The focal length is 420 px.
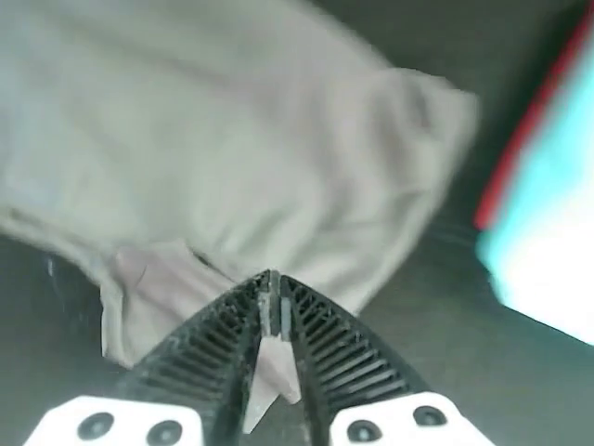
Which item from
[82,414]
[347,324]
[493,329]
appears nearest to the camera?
[82,414]

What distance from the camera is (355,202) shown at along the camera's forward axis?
0.737 ft

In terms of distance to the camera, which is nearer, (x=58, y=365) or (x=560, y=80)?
(x=560, y=80)

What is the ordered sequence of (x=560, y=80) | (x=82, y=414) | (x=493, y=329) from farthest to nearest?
1. (x=493, y=329)
2. (x=560, y=80)
3. (x=82, y=414)

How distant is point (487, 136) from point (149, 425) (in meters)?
0.205

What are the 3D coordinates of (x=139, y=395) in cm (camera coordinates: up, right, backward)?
(-3.5, -3.0, -8.3)

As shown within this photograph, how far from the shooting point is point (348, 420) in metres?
0.075

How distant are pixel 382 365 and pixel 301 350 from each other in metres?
0.019

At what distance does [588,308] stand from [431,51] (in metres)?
0.142

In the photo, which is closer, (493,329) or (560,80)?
(560,80)

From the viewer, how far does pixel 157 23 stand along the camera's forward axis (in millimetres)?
203

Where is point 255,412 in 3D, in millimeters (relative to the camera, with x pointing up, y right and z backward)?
(-118, -22, -257)

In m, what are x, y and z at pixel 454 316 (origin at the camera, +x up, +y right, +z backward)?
(-0.057, 0.093, -0.242)

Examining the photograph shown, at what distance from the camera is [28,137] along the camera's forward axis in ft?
0.692

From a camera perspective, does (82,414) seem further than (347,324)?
No

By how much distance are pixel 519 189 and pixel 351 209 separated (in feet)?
0.261

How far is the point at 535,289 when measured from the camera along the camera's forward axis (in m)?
0.193

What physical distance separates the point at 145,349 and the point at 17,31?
17.8cm

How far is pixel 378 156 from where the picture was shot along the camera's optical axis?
8.59 inches

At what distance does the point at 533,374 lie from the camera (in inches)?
9.88

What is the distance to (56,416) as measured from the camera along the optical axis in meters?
0.074

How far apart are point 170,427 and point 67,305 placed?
0.198 m

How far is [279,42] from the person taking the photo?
205 mm
